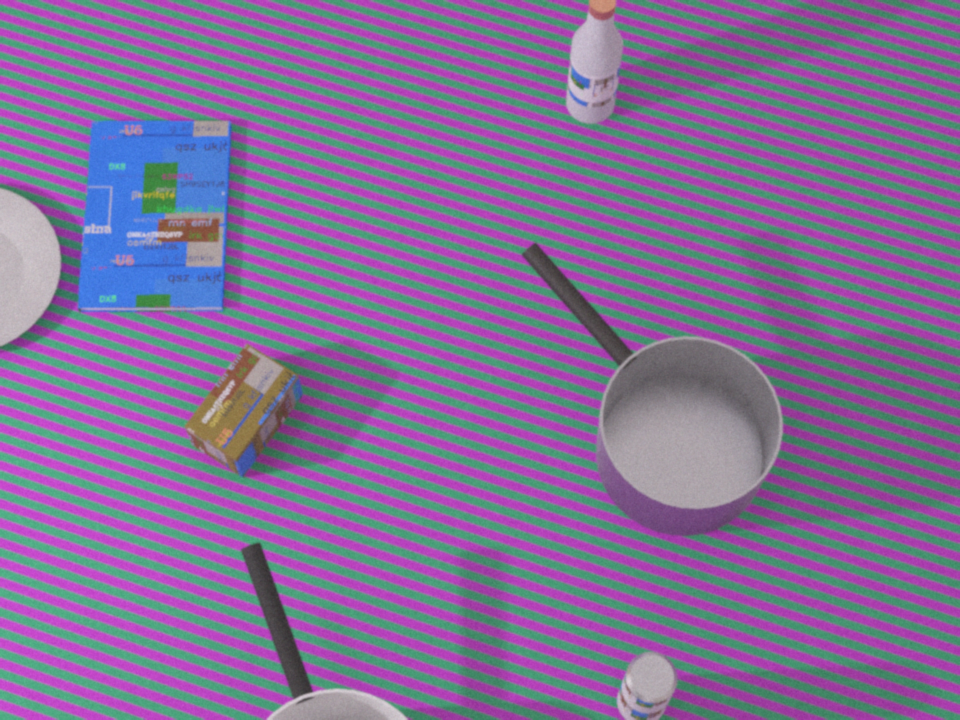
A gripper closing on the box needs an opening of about 0.09 m.
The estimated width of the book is 0.17 m.
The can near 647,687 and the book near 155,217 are 0.82 m apart.
